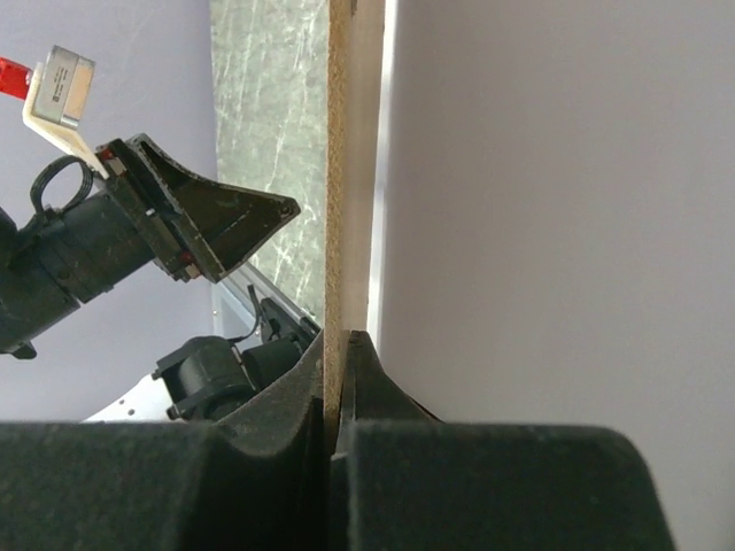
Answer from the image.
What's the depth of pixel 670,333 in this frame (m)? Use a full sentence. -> Pixel 670,333 appears at a camera distance of 0.240 m.
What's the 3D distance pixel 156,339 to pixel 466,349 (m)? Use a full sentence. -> Taking depth into account, pixel 156,339 and pixel 466,349 are 0.590 m apart.
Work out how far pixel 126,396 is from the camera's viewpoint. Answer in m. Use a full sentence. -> Pixel 126,396 is at a depth of 0.472 m.
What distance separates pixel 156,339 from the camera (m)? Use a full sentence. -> In camera coordinates, pixel 156,339 has a depth of 0.783 m.
